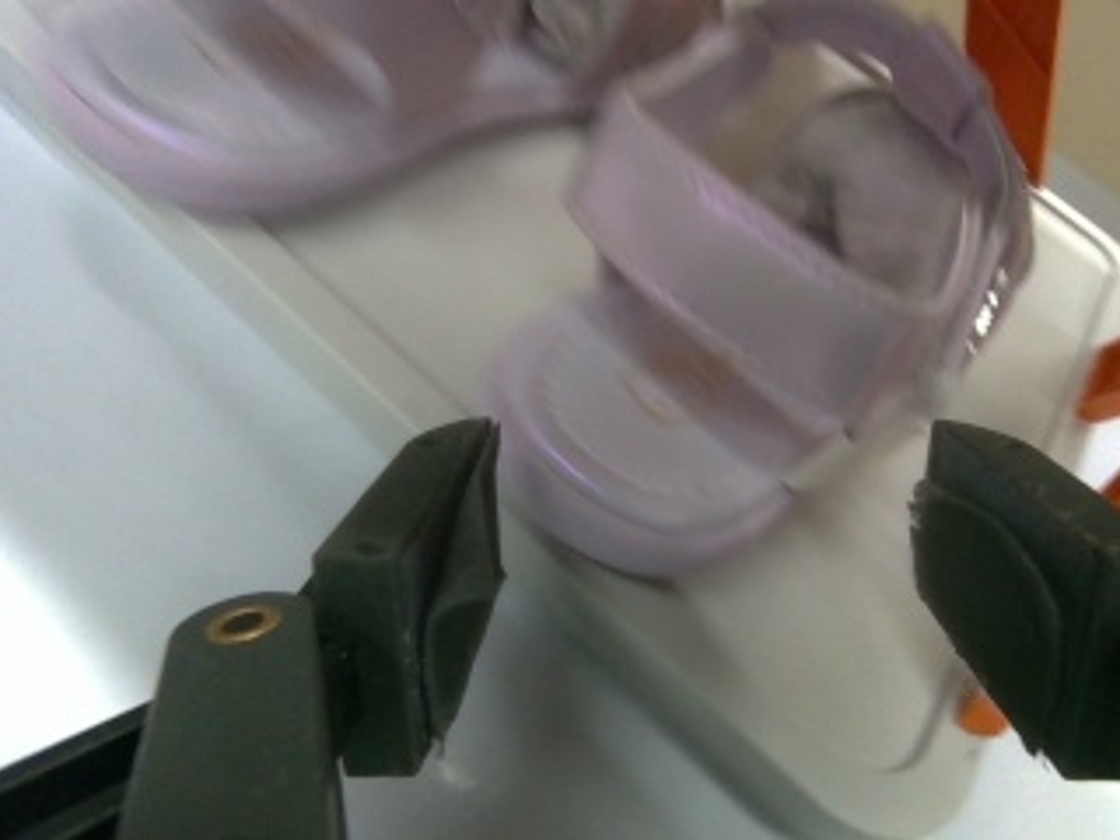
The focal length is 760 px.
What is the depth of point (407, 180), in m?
0.162
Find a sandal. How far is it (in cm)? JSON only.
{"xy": [250, 103], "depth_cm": 13.2}
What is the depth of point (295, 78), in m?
0.139
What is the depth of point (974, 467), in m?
0.086
